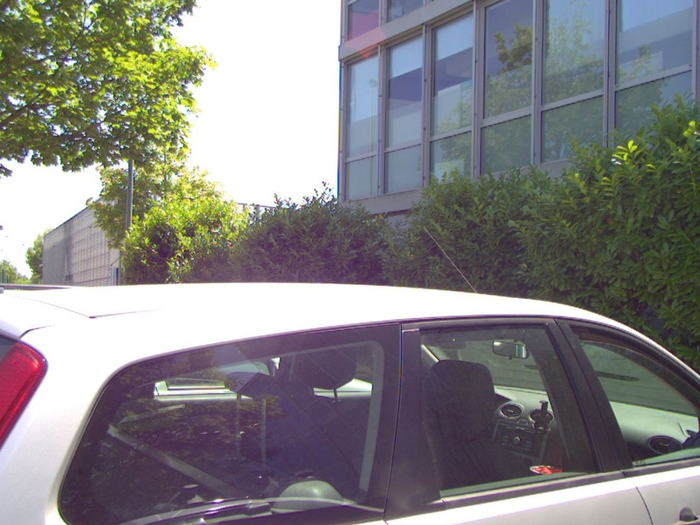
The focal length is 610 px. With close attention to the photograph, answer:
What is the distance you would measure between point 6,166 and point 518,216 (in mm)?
7363

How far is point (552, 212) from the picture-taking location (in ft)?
20.6

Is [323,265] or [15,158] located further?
[15,158]

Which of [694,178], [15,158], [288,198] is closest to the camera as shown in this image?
[694,178]

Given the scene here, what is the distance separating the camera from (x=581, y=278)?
6.33 metres

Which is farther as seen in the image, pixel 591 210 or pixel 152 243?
pixel 152 243

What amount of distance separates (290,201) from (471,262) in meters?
3.27

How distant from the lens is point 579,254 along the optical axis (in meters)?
6.03

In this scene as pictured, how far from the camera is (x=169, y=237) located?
41.4 feet

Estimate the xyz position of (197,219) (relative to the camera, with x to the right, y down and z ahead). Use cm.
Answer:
(-333, -89, 1302)

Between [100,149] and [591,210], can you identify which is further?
[100,149]

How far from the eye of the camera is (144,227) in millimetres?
12932

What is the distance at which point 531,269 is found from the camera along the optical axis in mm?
6489

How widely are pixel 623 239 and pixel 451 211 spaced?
2827mm

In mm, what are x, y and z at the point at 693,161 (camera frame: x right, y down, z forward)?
(2758, -778, 5461)

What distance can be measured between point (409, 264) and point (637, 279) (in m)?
3.19

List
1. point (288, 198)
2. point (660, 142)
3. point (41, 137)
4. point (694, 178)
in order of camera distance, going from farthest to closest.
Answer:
point (288, 198) > point (41, 137) > point (660, 142) > point (694, 178)

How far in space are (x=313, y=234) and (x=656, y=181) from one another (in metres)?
4.85

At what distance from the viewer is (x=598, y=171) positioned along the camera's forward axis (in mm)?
6211

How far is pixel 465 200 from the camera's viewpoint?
7.73 metres

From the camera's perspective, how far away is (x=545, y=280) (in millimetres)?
6447

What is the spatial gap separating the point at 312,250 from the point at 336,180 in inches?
224

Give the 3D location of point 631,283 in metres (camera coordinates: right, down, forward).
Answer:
(2.43, 0.19, 5.75)
